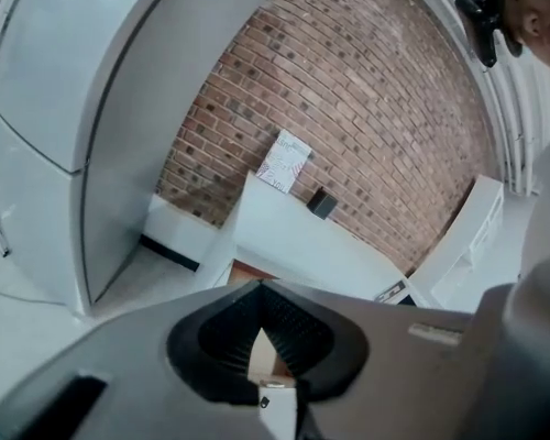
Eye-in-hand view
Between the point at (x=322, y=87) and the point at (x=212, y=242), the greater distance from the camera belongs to the point at (x=212, y=242).
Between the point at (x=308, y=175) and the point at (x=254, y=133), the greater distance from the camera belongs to the point at (x=308, y=175).
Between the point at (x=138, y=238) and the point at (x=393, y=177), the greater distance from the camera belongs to the point at (x=393, y=177).
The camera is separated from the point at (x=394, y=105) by 71 centimetres.
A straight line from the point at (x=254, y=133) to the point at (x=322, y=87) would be 41 centimetres long.
